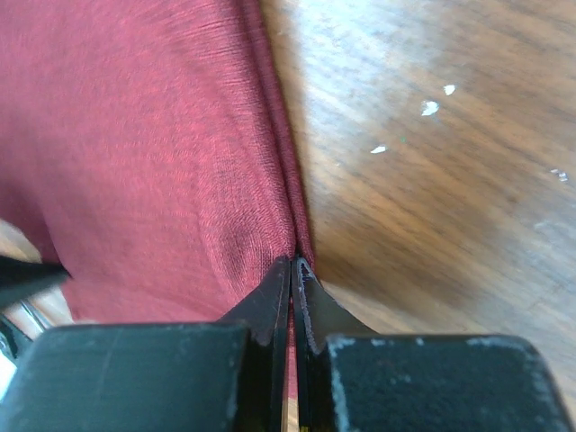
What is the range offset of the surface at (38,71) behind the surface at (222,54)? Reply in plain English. Approximately 2.5 in.
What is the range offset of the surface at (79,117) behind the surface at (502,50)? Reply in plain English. Approximately 3.8 in.
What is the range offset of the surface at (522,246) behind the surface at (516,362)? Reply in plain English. Approximately 2.9 in.
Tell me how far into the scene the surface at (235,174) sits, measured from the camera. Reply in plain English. 5.6 in.
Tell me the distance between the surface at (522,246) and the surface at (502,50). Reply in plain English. I'd say 2.2 in.
